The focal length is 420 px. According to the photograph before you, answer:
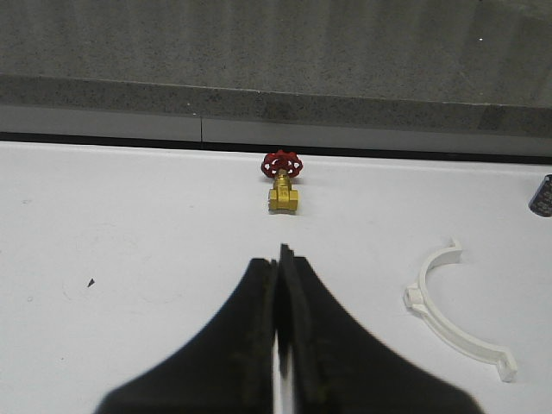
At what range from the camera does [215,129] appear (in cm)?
58.2

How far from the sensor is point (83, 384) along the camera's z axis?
332 millimetres

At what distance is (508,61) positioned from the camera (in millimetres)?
669

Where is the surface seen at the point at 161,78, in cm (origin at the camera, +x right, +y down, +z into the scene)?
(-14.4, -13.8, 53.3)

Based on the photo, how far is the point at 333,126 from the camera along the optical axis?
1.915ft

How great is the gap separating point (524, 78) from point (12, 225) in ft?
2.281

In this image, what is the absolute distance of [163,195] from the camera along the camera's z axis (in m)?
0.511

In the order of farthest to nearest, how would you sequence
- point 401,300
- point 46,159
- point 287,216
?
point 46,159
point 287,216
point 401,300

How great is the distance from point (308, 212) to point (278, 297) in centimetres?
39.5

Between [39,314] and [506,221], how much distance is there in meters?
0.516

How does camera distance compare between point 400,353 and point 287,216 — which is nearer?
point 400,353

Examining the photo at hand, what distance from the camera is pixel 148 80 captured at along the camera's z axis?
20.72 inches

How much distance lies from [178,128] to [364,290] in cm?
32.7

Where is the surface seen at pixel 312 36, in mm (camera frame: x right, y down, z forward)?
(59, -246, 692)

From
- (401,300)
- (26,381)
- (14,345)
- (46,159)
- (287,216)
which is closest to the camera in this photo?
(26,381)

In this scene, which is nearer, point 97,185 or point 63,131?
point 97,185

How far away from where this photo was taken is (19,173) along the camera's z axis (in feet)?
1.708

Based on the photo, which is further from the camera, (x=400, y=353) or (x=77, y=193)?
(x=77, y=193)

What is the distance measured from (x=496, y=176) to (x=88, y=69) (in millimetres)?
561

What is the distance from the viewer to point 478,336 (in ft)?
1.285

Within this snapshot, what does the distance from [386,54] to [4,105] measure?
538 mm

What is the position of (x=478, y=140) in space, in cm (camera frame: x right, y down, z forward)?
(28.4, -6.7, 60.1)

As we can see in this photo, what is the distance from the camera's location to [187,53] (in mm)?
599
